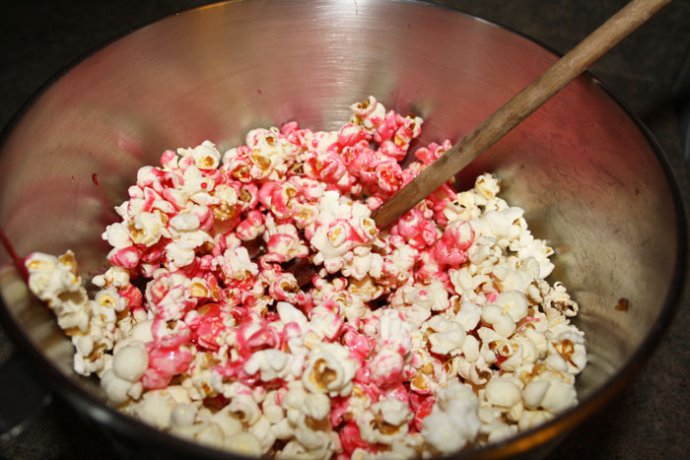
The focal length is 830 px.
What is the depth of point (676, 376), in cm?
47.8
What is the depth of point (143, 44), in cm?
43.4
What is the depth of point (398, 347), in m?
0.388
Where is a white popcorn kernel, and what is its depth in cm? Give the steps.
Position in the image: (384, 422)
Edges: (360, 433), (409, 411)
Size in the image = sqrt((409 - 360)**2 + (433 - 411)**2) = 54 px
Physical size ~ 2.4 cm
Distance = focal length * physical size / size in the image = 830 * 2.4 / 54 = 36.9 cm
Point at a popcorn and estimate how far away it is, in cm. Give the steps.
Position in the image: (451, 420)
Edges: (438, 453), (465, 386)
Size in the image = sqrt((465 - 438)**2 + (453 - 386)**2) = 72 px
Physical size ~ 3.1 cm
Distance = focal length * physical size / size in the image = 830 * 3.1 / 72 = 35.7 cm
